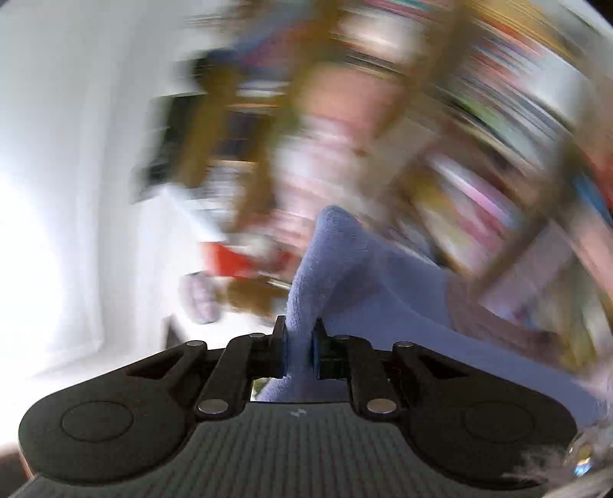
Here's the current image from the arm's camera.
For this image, determine the depth of the spot at pixel x=108, y=144. -> 1369 millimeters
For this image, determine the depth of the white wall at x=76, y=154. -> 1292 millimeters
For this image, determine the depth of the spot at pixel x=207, y=17. -> 764 millimeters
For this image, determine the depth of the spot at pixel x=171, y=100. -> 863 millimeters
For this image, determine the depth of the spot at pixel x=293, y=126. -> 610 millimeters
For this image, determine the depth of the spot at pixel x=379, y=66. -> 439 millimeters
From this vantage point, how far off is the spot at pixel x=177, y=34? -> 1125 millimeters
